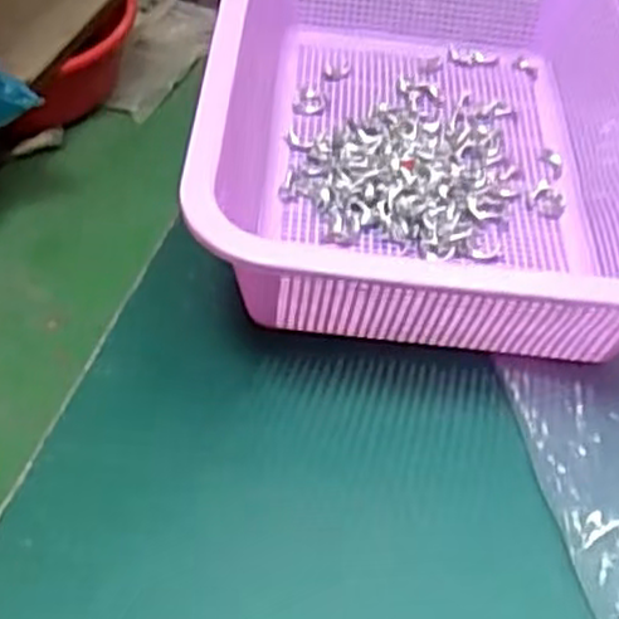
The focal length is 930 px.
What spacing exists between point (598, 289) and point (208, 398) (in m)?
0.159

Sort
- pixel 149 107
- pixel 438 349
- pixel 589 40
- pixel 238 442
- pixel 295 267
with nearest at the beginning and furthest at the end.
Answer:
pixel 295 267, pixel 238 442, pixel 438 349, pixel 589 40, pixel 149 107

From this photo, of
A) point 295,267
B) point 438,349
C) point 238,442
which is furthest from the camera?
point 438,349

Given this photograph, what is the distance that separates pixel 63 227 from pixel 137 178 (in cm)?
14.9

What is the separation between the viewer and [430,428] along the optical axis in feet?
1.281

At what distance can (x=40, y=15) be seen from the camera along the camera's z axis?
4.935 feet

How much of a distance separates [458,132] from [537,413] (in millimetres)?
176

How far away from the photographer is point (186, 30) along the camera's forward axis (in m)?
1.665

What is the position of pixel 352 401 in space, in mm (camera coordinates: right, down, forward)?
(18, 39, 396)

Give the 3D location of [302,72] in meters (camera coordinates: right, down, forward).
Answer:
(-0.004, -0.136, 0.526)

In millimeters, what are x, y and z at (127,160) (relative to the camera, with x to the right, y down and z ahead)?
(-301, -246, 1512)

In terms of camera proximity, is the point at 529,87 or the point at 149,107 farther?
the point at 149,107

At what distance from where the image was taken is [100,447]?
0.368m

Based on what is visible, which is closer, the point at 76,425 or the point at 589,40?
the point at 76,425

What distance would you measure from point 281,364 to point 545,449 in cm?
11.5

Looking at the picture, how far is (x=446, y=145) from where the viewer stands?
0.498 meters

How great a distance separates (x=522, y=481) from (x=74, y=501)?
0.577ft

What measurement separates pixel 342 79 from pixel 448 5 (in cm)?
8.8

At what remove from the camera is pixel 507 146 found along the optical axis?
0.502 m

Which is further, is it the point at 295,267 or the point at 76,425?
the point at 76,425

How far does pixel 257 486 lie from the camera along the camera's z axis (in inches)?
14.31

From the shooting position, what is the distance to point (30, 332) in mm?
1290

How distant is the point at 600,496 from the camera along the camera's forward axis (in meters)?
0.374
